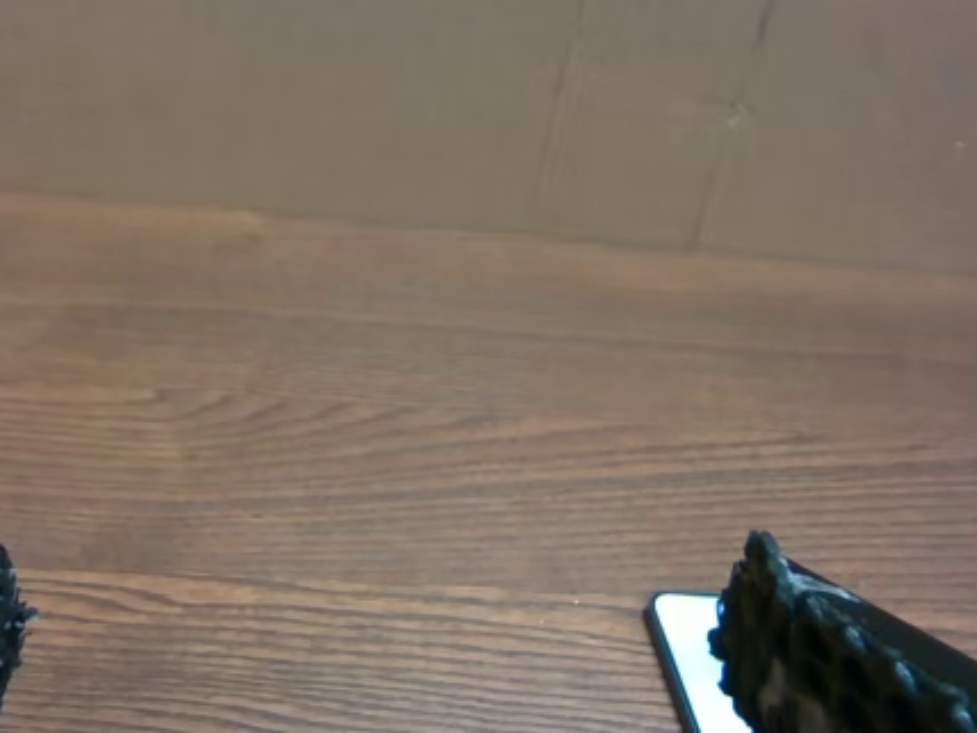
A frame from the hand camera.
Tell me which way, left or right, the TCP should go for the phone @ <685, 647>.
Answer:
right
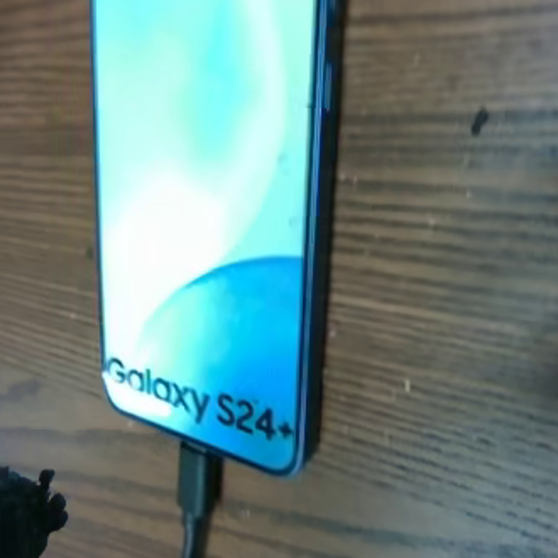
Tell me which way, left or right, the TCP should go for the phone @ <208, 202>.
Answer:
left
